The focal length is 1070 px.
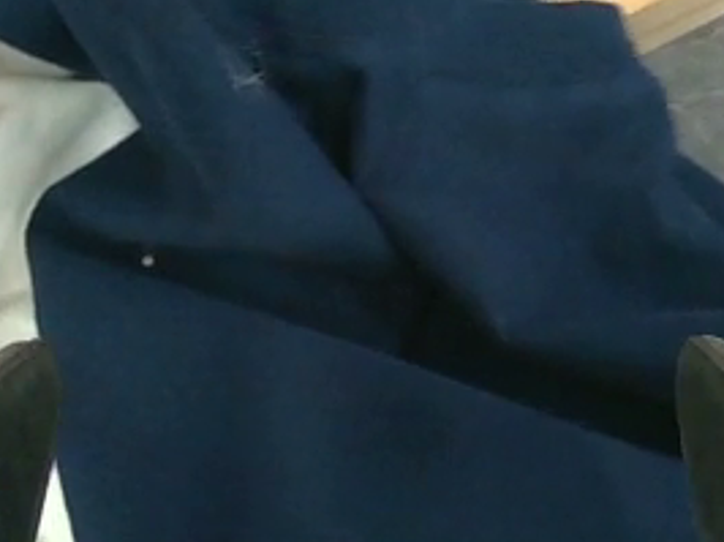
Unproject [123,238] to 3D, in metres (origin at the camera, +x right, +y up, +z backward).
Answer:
(-0.055, 0.008, -0.247)

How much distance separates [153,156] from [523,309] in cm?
9.5

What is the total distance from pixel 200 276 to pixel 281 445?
44 mm

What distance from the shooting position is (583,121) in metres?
0.25

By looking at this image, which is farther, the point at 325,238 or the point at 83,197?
the point at 83,197

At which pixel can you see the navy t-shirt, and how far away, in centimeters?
(311,202), 22.9 centimeters

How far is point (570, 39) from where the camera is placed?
25.6 centimetres

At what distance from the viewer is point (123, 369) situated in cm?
23.0

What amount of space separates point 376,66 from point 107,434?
0.329ft

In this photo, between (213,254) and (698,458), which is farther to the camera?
(213,254)

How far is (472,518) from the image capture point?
21.0 centimetres

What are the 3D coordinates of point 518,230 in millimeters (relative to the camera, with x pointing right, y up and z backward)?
(35, 9, -239)

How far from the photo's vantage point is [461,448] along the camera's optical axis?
21.5 cm

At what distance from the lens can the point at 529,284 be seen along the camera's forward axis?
0.765 feet

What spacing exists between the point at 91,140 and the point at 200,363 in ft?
0.28

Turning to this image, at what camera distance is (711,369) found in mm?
134

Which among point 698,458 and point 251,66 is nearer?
point 698,458

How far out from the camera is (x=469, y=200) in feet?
0.78
